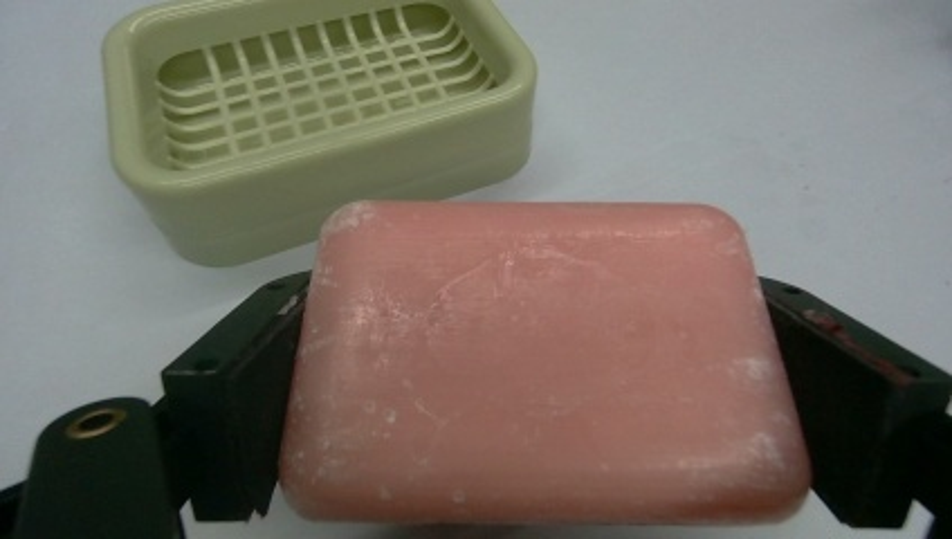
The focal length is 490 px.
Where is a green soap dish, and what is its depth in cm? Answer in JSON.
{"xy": [319, 111], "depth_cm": 15.8}
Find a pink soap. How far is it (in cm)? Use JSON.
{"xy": [539, 360], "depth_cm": 7.0}
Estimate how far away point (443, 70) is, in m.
0.175
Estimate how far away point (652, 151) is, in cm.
17.7
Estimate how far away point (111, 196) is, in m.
0.157
